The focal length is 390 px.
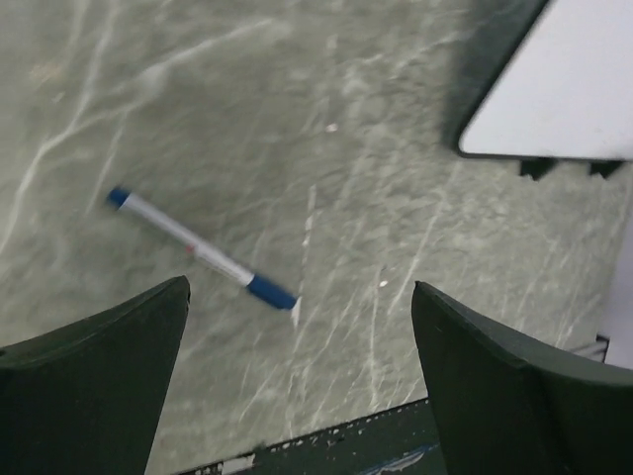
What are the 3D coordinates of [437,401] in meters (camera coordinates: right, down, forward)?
(0.037, 0.049, 0.117)

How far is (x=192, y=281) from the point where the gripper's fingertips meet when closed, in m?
0.123

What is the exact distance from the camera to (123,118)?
207 mm

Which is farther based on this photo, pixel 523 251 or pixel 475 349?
pixel 523 251

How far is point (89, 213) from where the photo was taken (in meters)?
0.209

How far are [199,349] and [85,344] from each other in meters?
0.188

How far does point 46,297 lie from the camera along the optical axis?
207 millimetres

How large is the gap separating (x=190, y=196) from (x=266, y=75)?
0.295 feet

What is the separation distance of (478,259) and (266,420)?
265 millimetres

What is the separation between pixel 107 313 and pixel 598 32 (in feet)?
1.208

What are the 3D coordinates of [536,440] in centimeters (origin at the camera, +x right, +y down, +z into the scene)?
(3.8, 3.4, 6.6)

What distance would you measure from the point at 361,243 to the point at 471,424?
9.03 inches

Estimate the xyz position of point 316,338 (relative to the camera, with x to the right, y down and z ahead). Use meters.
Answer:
(0.001, 0.080, 0.315)

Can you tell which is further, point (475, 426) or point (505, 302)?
point (505, 302)

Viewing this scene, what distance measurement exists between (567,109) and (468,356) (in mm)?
350

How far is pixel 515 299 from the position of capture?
47.2 cm

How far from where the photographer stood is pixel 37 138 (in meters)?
0.189

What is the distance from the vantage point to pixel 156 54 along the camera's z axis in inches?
8.21

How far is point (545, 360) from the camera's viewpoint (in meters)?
0.076

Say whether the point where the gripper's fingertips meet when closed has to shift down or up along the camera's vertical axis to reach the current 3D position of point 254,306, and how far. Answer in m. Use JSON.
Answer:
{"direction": "down", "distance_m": 0.030}

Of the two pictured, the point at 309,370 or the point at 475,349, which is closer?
the point at 475,349

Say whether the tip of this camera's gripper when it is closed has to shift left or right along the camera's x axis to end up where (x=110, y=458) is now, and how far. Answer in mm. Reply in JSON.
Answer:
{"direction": "left", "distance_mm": 44}

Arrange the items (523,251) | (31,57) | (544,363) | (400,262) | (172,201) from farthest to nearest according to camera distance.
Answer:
(523,251) → (400,262) → (172,201) → (31,57) → (544,363)

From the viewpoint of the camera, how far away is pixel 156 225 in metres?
0.229

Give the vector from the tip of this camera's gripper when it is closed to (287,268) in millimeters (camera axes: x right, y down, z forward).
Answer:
(-14, 3, 135)

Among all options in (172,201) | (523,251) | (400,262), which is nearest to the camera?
(172,201)

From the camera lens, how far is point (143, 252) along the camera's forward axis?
22.9 centimetres
